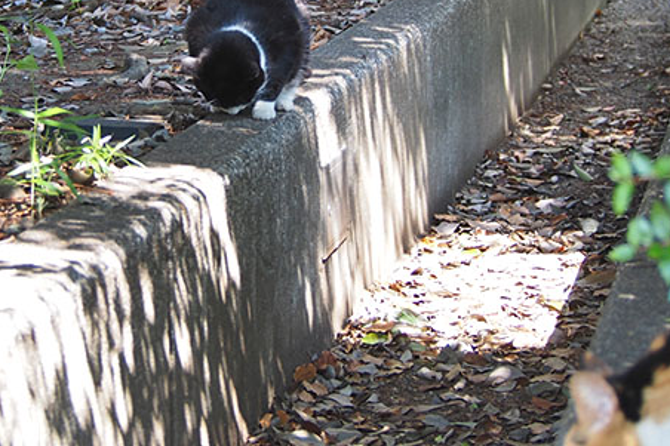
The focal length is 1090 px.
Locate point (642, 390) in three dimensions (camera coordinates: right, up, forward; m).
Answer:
(0.71, -0.39, 2.50)

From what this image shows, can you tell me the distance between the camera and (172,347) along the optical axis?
12.5 feet

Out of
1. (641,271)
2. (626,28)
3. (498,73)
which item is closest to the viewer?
(641,271)

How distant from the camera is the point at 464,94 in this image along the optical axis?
276 inches

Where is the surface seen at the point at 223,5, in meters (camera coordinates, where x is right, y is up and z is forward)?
(-0.51, 0.99, 4.98)

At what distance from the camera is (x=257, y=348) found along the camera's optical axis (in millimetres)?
4475

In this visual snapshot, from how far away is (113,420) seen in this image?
3.46 meters

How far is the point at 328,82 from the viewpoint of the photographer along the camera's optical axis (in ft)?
17.1

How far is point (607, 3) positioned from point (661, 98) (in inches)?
157

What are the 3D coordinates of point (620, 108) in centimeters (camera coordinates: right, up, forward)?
(222, 89, 840)

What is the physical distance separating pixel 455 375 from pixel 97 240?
210 centimetres

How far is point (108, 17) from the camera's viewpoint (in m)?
7.55

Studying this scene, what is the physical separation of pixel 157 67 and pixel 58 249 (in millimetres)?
3004

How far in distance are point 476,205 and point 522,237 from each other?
63cm

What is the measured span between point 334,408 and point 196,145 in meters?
1.31

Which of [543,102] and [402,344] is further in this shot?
[543,102]

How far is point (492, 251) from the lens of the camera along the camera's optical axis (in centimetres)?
615

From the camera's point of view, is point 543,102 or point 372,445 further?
point 543,102

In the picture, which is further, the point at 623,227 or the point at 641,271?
the point at 623,227

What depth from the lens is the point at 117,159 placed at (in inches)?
175

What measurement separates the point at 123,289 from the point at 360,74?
7.71 ft

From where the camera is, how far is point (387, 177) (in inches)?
232

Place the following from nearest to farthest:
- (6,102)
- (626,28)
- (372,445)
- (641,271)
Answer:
(641,271) < (372,445) < (6,102) < (626,28)
